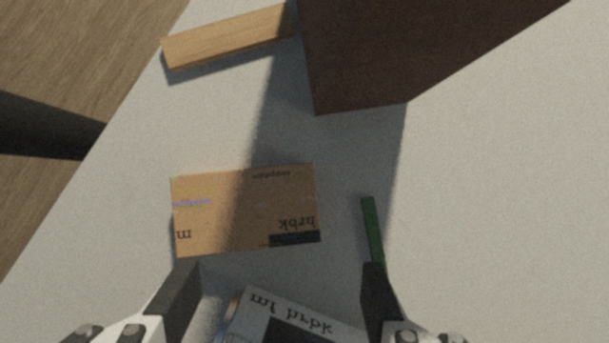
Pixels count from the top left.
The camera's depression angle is 86 deg.
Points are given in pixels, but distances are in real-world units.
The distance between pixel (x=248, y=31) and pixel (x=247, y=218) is 139 millimetres.
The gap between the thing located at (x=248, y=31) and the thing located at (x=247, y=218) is 80 millimetres.
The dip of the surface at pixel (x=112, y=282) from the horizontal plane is 0 deg.
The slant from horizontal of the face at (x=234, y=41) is 0 deg.
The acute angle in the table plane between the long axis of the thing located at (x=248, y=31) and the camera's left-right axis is 18 deg.
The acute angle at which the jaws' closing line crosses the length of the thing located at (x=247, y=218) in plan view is 7 deg.
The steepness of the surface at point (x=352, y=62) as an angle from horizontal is 90 deg.
